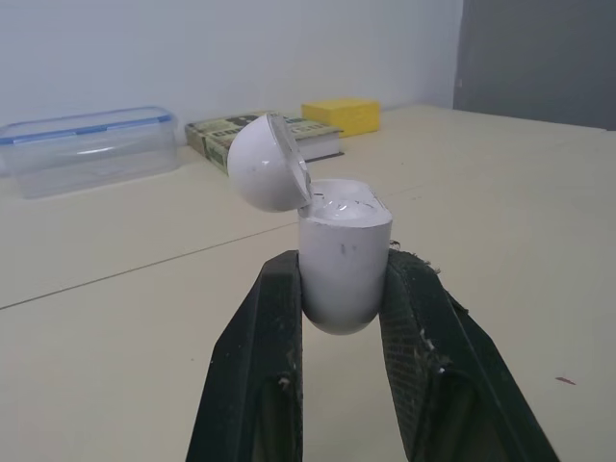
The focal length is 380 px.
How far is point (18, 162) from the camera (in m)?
0.415
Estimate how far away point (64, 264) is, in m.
0.292
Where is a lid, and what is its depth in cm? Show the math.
Position in the image: (266, 166)
Endpoints: (245, 126), (288, 210)
Span in pixels = √((288 - 245)² + (210 - 126)²) = 94 px
Actual span ≈ 1.9 cm
Distance = focal length · actual span / span in pixels = 380 · 1.9 / 94 = 7.7 cm
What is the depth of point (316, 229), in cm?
7.7
